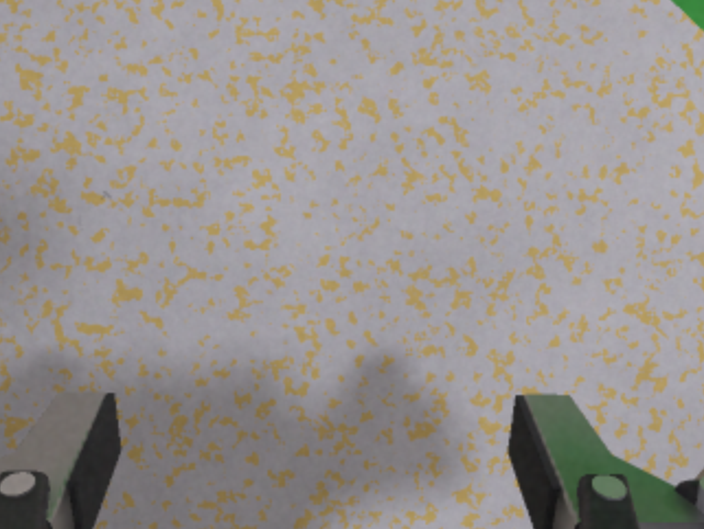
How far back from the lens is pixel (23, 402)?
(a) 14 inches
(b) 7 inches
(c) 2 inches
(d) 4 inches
b
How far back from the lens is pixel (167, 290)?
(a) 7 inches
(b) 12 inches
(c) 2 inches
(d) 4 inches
a
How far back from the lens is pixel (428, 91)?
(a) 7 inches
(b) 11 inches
a
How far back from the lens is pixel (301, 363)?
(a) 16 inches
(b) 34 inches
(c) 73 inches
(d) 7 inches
d
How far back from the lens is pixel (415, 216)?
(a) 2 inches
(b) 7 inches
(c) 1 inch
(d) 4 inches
b
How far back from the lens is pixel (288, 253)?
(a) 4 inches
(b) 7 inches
b
